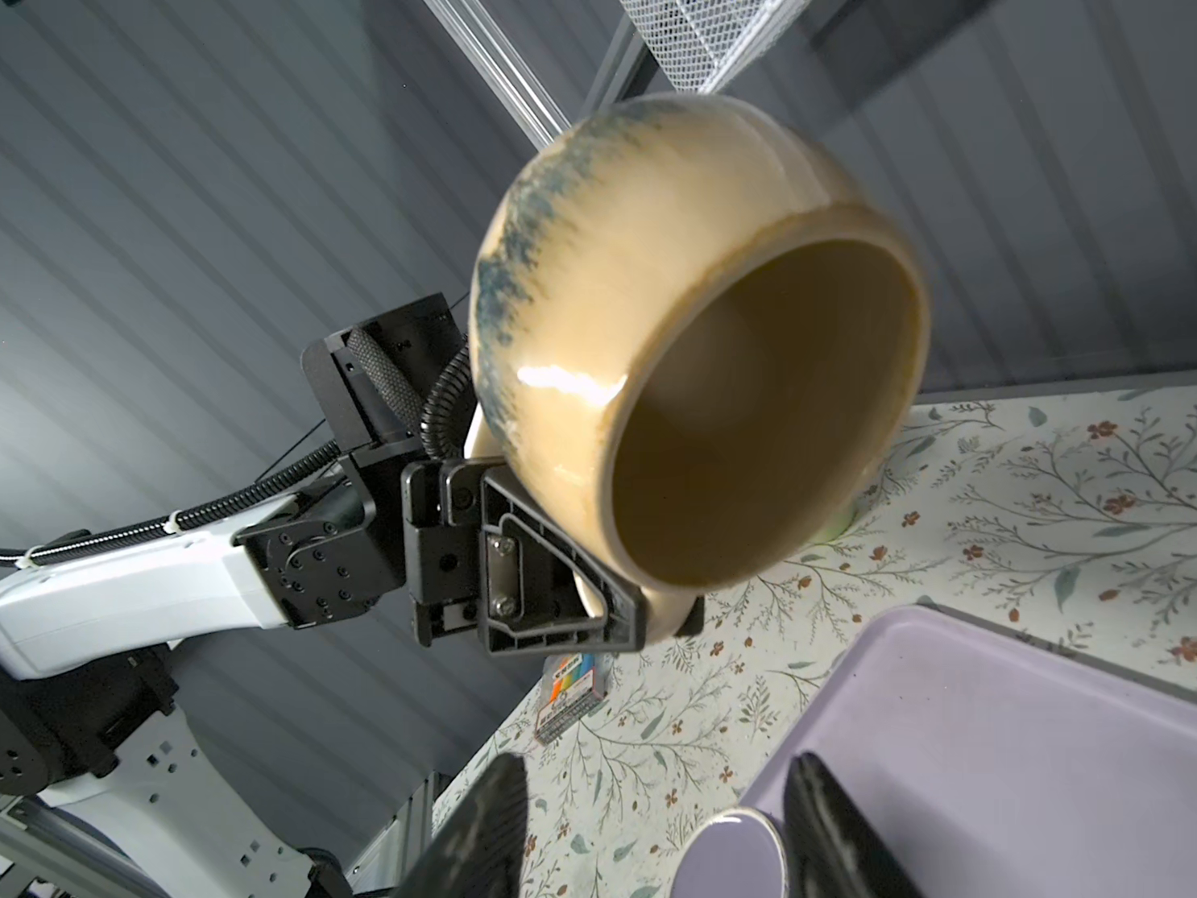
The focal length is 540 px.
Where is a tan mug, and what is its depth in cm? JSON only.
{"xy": [697, 293], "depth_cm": 8.4}
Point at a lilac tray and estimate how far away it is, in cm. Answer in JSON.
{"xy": [1106, 827], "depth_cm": 24.2}
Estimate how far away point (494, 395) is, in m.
0.108
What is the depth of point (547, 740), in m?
0.624
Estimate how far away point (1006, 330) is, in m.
0.503
